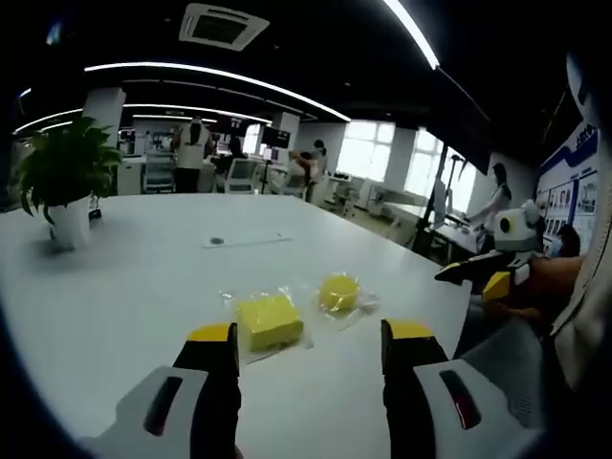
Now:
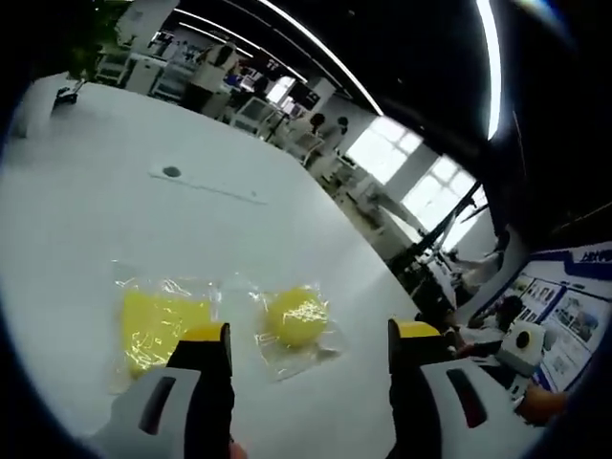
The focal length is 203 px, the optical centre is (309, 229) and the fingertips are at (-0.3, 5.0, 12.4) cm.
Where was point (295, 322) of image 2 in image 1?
[339, 296]
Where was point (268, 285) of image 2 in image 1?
[316, 281]
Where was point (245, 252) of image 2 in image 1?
[293, 269]
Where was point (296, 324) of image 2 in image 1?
[340, 297]
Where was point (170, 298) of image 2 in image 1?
[264, 296]
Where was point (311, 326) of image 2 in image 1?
[350, 296]
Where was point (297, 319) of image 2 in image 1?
[340, 294]
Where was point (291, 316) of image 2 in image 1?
[335, 293]
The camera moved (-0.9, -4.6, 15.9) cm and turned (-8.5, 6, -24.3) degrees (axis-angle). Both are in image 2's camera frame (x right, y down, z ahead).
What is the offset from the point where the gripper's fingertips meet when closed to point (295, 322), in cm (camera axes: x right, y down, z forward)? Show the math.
In image 1: (339, 296)
Lens distortion: too large to triangulate
Depth ≈ 22.4 cm
Right of the camera ≈ -1.7 cm
Down from the camera ≈ 11.1 cm
Offset = (right, down, depth) − fingertips = (-1.7, 11.1, 22.4) − (-0.3, 5.0, 12.4) = (-1.4, 6.1, 10.0) cm
Is that point where the fingertips would close? no
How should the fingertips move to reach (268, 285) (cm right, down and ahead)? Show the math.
In image 1: (316, 281)
Lens distortion: small
With the camera's turn undone = (316, 281) rotated by (8.5, -6, 24.3) degrees = (280, 245)
Parallax in y = 245 − 285 = -40 px
Pixels from centre = 245 − 229 = 16 px
Depth = (focal length × move down − pixels from centre × move ahead) / parallax = (203 × (-4.6) − 16 × 15.9) / (-40) = (-933.8 − 254.4) / (-40) = -1188.2 / (-40) = 29.7 cm
Right of the camera ≈ -6.3 cm
Down from the camera ≈ 8.6 cm
Offset = (right, down, depth) − fingertips = (-6.3, 8.6, 29.7) − (-0.3, 5.0, 12.4) = (-6.0, 3.6, 17.3) cm
Is that point where the fingertips would close? no
